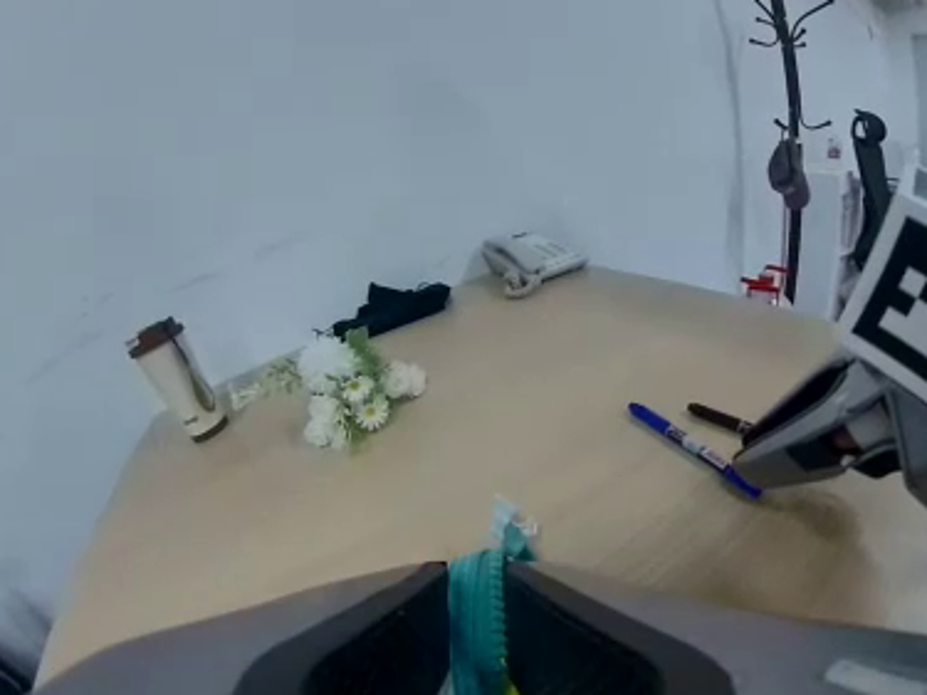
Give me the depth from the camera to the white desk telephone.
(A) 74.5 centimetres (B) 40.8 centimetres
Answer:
A
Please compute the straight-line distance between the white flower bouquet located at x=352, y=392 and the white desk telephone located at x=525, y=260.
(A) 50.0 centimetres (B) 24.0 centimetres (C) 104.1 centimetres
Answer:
A
